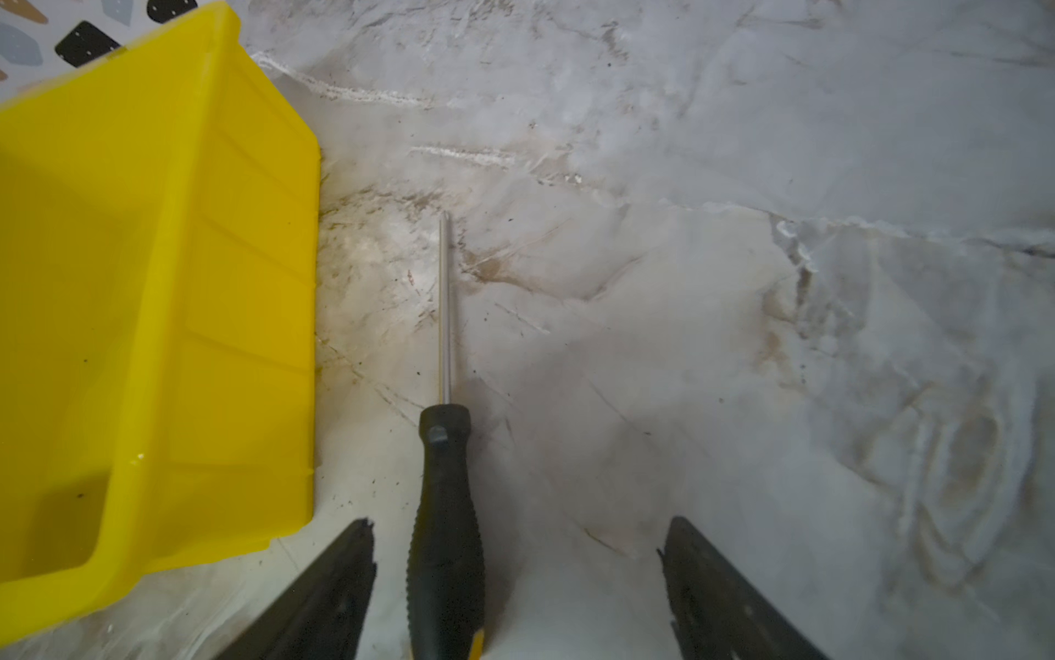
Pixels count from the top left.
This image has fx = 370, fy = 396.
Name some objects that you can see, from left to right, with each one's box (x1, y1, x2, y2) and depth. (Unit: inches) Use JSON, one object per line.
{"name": "yellow plastic bin", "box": [0, 3, 320, 644], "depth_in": 9.0}
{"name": "black screwdriver", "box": [407, 215, 485, 660], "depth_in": 4.6}

